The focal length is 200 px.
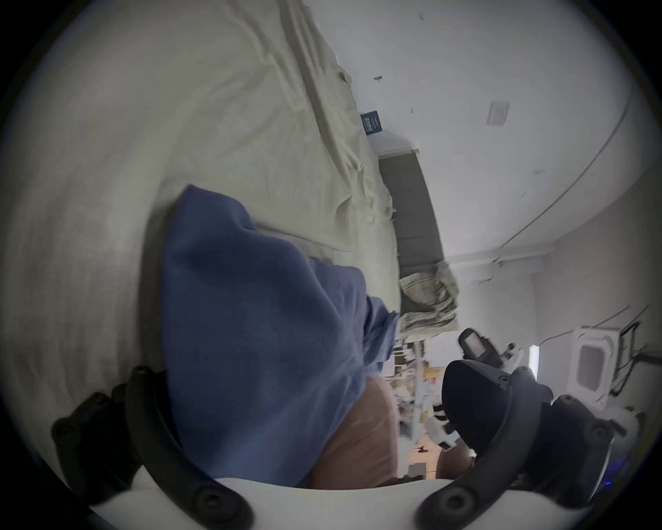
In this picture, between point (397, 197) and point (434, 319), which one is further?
point (397, 197)

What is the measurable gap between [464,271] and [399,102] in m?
4.248

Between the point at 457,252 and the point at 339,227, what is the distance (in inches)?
174.88

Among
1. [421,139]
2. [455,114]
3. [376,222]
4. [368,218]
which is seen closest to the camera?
[368,218]

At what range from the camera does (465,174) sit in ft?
4.679

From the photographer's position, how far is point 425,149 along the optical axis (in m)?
1.185

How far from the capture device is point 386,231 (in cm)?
85.3

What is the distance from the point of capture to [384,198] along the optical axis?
1061 mm

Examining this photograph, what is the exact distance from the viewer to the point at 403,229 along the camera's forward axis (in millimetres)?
1064

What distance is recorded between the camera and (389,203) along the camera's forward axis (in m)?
1.114

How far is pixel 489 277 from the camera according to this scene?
3.618m

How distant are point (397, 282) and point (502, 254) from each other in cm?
424.2

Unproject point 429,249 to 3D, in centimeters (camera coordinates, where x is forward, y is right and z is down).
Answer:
(99.2, 53.7, -8.8)

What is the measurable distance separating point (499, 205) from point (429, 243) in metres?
1.957

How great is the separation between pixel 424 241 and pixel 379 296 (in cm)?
66.5

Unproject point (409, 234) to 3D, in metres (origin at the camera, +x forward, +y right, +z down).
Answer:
(1.047, 0.438, -0.176)

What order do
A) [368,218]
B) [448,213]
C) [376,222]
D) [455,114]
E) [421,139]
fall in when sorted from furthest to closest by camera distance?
[448,213], [421,139], [455,114], [376,222], [368,218]

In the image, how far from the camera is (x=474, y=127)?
90.2 cm

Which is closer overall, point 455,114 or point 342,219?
point 342,219

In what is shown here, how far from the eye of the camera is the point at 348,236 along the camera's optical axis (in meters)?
0.285

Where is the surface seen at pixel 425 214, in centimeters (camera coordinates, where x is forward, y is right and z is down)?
(104.7, 55.6, -30.3)

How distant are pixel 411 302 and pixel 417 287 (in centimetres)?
8.1

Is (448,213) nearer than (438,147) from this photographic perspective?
No
